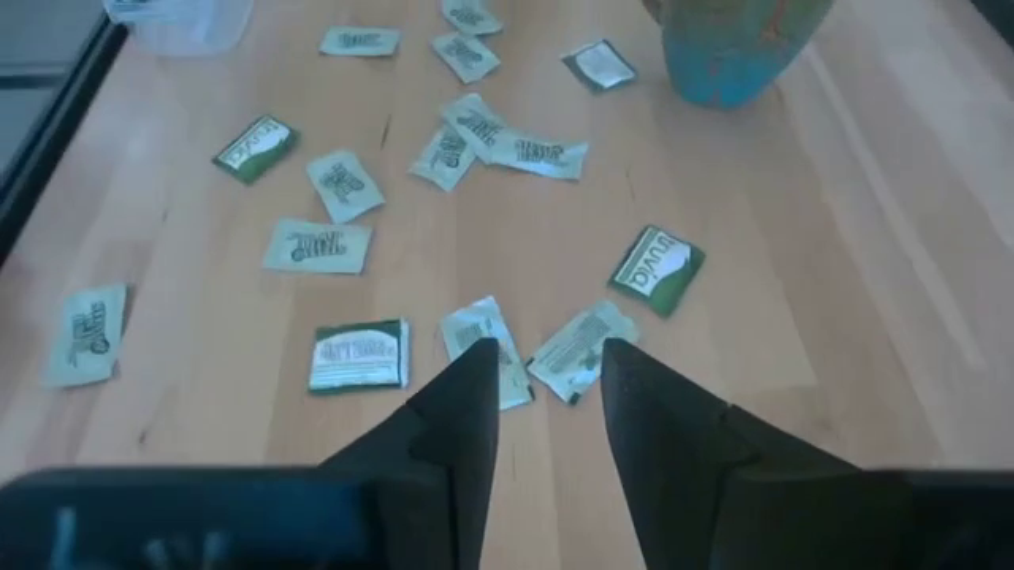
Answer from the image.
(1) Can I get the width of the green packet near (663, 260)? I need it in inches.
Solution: 1.5 inches
